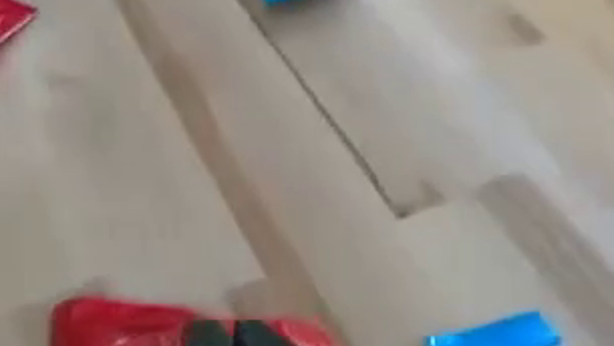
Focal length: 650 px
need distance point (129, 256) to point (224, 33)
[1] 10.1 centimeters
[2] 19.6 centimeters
[1]
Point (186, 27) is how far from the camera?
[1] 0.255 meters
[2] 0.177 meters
[1]
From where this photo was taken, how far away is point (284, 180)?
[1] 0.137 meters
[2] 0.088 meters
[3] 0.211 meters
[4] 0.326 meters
[3]
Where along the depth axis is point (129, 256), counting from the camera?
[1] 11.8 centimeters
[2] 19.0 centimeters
[2]
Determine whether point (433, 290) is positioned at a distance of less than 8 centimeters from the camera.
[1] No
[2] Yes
[1]
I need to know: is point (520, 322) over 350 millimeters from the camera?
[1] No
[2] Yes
[1]
